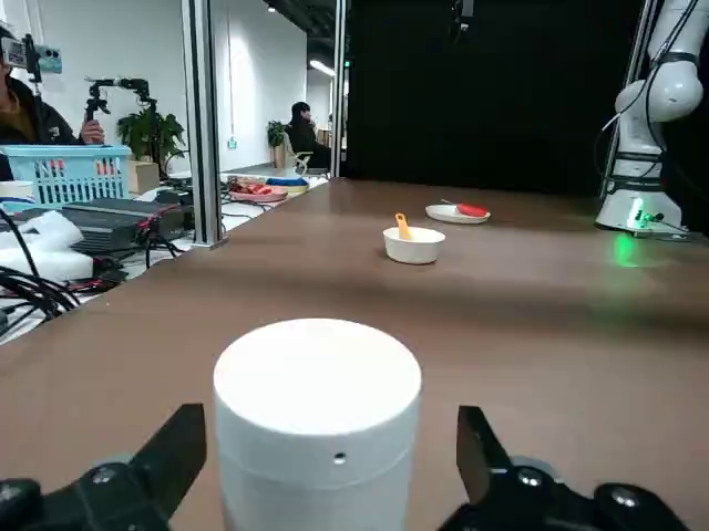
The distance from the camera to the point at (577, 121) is 171 centimeters.
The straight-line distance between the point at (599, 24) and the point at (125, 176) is 174 centimeters.
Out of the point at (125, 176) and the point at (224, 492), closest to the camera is the point at (224, 492).
